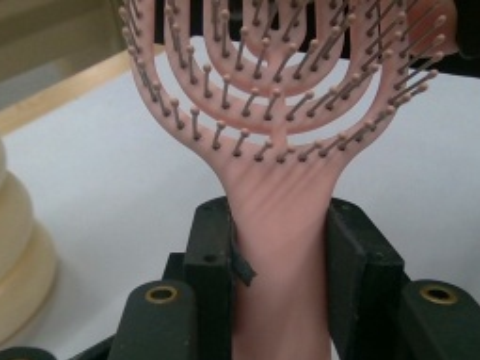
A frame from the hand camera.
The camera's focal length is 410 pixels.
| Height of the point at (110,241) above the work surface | 0mm |
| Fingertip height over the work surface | 99mm |
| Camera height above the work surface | 177mm |
